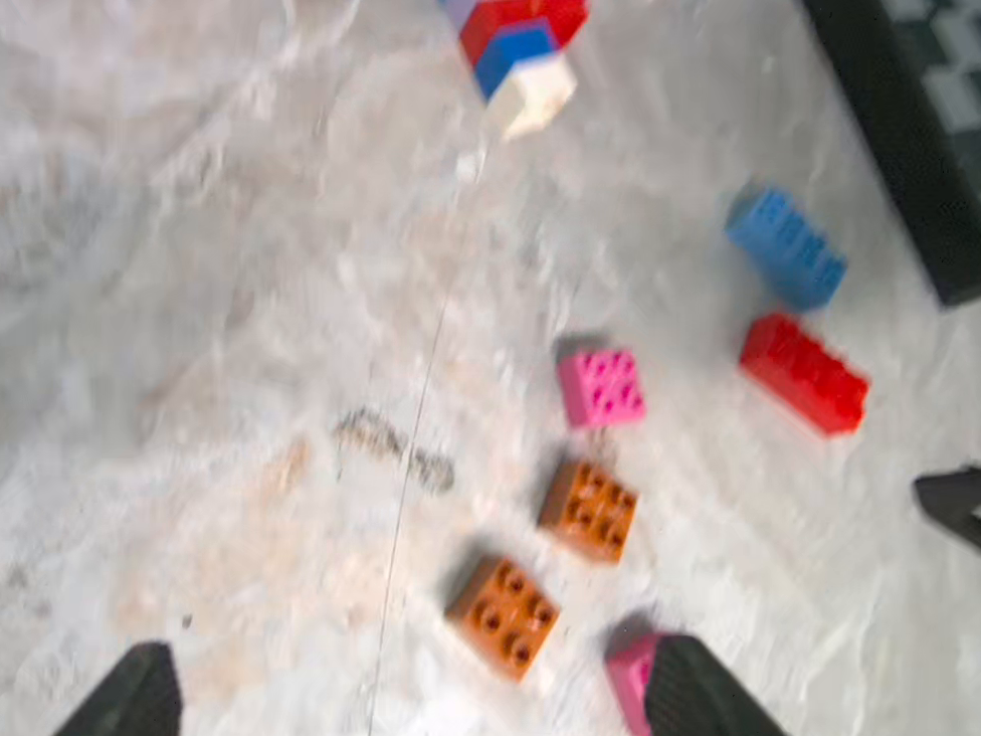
- Suppose a tracker confused the two and placed the blue brick at (768, 229) at the pink brick at (600, 376)'s location. In the image, is its error toward the right or left?
- left
- If you rotated the image a half turn, which side of the pink brick at (600, 376) would the blue brick at (768, 229) be on, right or left?
- left
